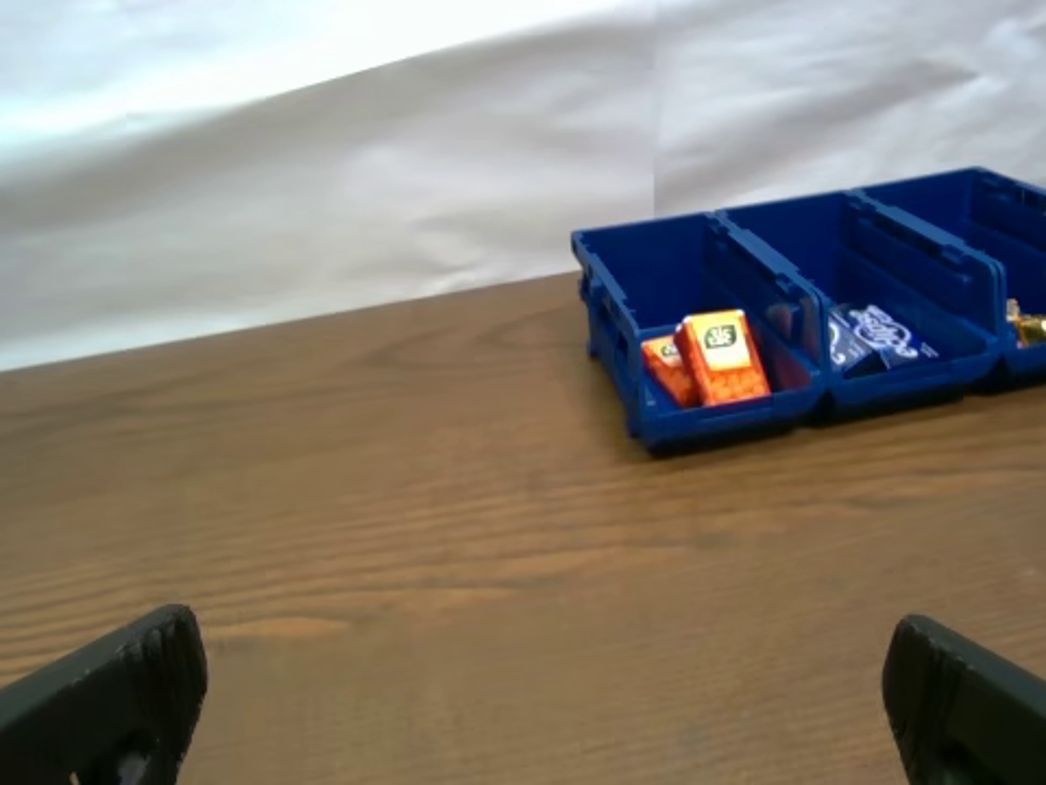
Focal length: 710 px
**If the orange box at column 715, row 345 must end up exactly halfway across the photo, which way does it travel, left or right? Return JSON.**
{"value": "left"}

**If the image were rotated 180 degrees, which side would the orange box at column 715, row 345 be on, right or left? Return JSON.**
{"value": "left"}

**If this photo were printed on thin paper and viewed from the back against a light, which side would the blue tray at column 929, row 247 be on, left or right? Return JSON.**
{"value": "left"}

